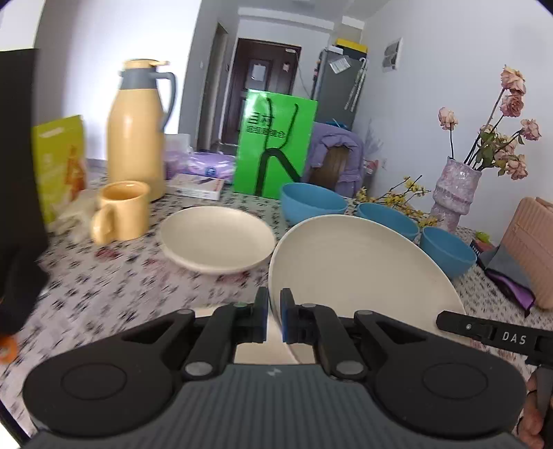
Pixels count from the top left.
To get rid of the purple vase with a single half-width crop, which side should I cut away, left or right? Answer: Right
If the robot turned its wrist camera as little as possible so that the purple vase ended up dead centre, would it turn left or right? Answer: Right
